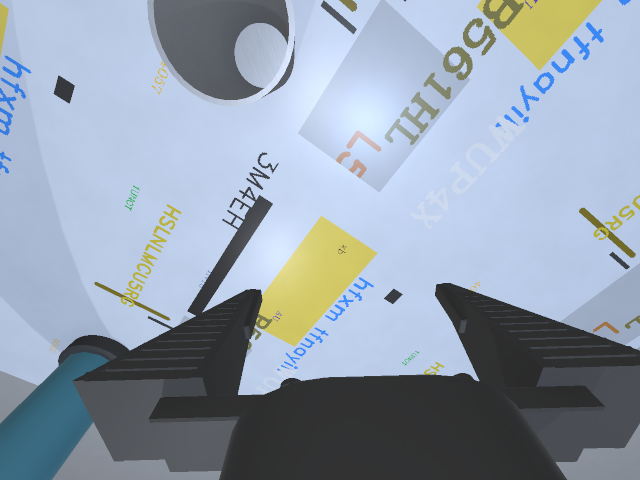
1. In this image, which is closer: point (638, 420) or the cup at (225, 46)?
point (638, 420)
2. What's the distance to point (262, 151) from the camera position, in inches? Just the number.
10.6
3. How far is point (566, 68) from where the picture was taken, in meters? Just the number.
0.236
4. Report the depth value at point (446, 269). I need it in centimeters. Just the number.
31.8
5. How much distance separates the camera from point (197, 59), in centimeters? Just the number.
17.9
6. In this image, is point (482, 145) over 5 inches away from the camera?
yes
